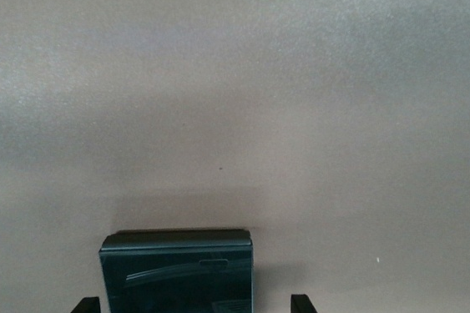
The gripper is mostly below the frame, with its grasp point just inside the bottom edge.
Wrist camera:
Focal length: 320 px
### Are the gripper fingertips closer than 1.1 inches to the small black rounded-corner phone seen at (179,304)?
yep

